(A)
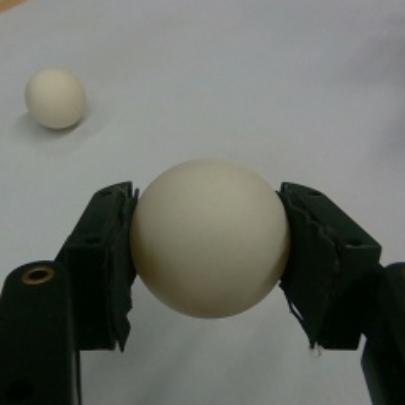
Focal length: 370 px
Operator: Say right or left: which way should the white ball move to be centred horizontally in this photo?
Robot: right
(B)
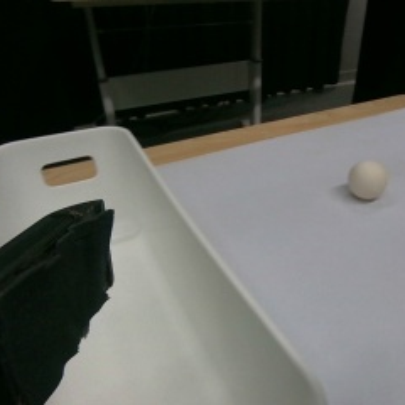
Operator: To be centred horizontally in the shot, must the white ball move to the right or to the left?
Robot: left
